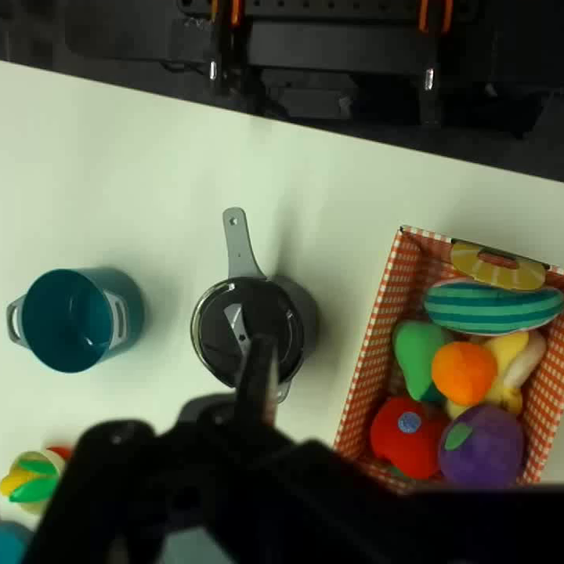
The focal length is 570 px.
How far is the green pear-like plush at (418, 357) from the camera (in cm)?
54.8
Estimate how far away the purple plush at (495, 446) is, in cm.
50.4
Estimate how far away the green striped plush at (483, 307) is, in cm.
51.9
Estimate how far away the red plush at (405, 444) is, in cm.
57.0
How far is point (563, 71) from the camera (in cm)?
53.1
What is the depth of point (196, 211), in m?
0.666
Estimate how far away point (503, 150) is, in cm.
135.6
